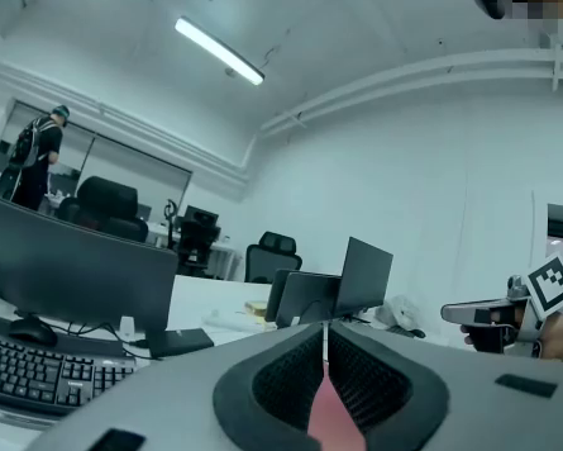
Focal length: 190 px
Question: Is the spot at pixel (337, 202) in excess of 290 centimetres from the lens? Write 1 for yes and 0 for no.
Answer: 0

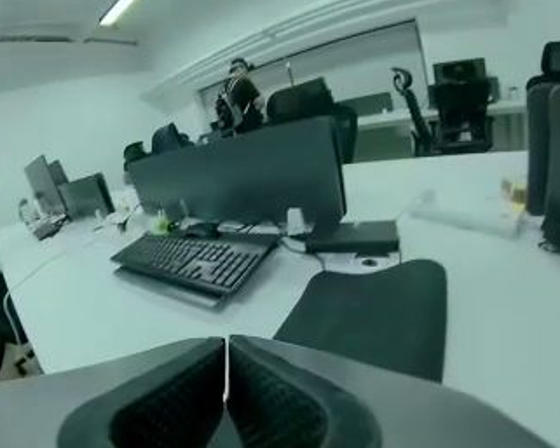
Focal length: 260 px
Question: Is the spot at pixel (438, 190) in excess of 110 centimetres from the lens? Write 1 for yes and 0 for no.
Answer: 0

